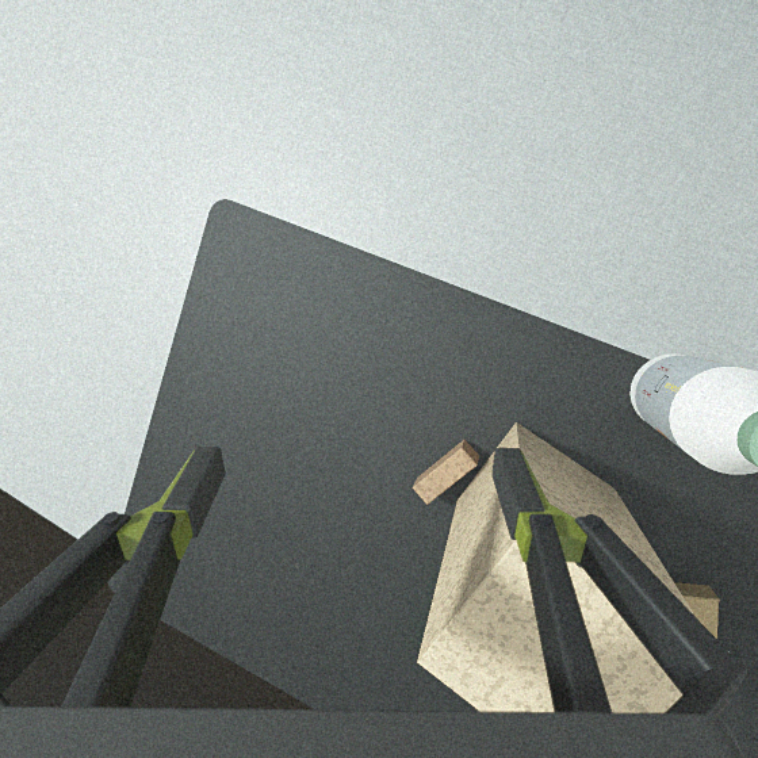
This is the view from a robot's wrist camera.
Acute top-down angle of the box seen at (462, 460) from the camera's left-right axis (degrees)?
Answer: 43
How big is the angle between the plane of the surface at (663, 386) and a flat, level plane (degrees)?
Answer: 90
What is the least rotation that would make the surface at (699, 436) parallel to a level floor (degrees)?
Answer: 62
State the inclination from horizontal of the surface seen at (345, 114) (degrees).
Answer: 0
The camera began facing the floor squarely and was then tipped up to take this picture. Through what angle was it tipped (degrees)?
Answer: 16
